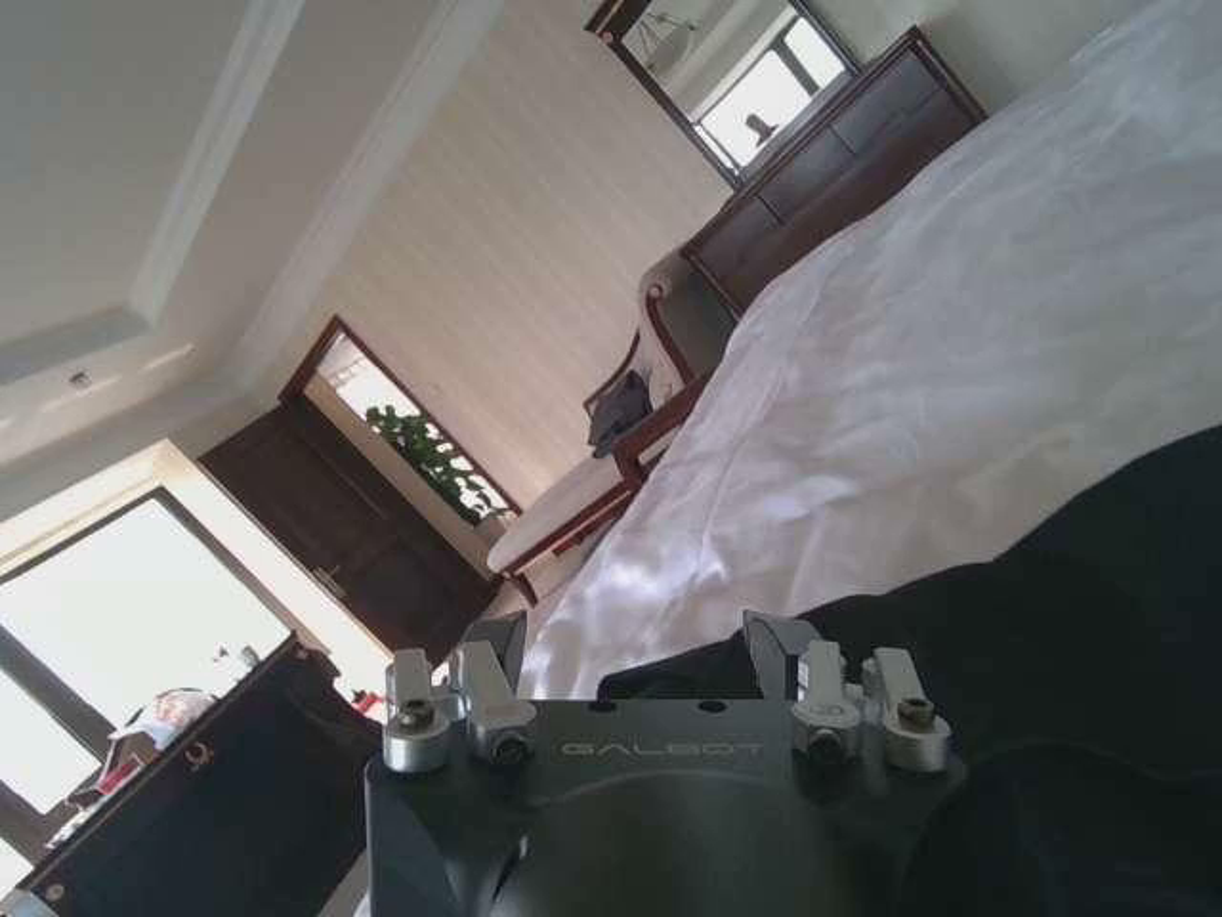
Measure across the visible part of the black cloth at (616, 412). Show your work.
True size ≈ 40.4 cm
Edge pixels: (588, 441), (645, 384)
Apparent size = √((645 - 588)² + (441 - 384)²) = 81 px
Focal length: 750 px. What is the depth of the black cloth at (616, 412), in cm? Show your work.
Depth = focal length · true size / apparent size = 750 · 40.4 / 81 = 374.1 cm
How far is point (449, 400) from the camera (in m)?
4.558
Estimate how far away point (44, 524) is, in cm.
420.0
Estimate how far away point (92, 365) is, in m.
3.614
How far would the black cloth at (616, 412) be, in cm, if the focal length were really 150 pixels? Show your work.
Depth = focal length · true size / apparent size = 150 · 40.4 / 81 = 74.8 cm
